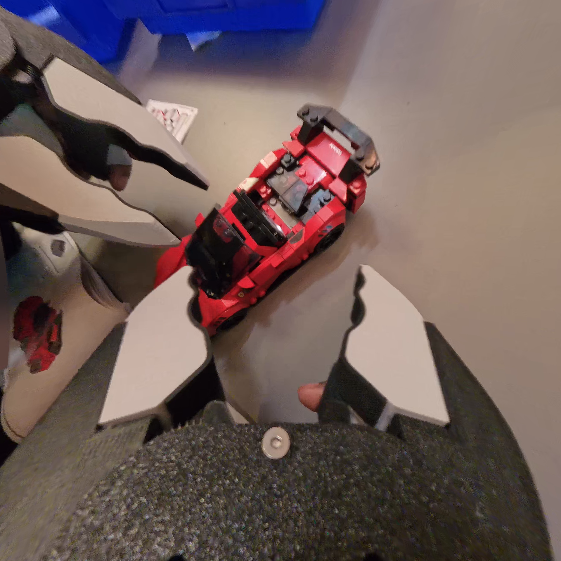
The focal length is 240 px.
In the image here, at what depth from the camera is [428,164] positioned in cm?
16.1

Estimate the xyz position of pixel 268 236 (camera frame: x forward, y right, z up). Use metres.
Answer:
(0.144, -0.007, 0.027)

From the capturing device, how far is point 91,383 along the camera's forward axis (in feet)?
0.213

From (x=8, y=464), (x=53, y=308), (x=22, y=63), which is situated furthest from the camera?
(x=53, y=308)

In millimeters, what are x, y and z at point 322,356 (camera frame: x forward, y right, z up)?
(157, 28, -51)

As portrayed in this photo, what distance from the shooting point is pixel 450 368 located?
0.233 ft

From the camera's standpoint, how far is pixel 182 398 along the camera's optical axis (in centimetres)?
6.4

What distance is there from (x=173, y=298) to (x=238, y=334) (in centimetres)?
8.6

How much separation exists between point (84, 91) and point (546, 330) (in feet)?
0.925

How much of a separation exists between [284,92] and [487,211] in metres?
0.184

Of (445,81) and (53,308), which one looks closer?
(445,81)

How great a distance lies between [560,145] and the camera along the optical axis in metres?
0.142

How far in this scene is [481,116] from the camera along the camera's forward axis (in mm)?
157

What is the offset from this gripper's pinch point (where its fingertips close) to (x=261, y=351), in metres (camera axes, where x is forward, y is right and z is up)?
(0.025, -0.012, -0.060)

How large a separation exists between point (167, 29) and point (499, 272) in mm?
369

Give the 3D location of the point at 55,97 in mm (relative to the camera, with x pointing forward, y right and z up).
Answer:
(121, -115, 94)

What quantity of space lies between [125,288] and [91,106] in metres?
0.138

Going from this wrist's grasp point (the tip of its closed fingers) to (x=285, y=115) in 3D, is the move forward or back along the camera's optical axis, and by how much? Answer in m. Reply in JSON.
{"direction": "forward", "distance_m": 0.057}

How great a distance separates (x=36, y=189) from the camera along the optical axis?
0.111m

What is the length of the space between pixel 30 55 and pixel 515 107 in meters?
0.280

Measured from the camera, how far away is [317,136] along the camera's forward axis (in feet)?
0.494

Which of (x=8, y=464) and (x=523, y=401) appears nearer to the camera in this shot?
(x=523, y=401)

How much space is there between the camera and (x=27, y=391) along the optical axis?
7.24 inches

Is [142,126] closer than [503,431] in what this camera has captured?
No

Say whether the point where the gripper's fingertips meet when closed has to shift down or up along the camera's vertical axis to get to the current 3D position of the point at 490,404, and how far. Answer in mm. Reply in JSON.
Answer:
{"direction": "down", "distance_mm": 41}

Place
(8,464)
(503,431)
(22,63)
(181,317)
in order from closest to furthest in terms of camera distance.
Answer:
(503,431)
(181,317)
(22,63)
(8,464)

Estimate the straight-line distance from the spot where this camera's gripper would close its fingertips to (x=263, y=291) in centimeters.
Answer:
2.9
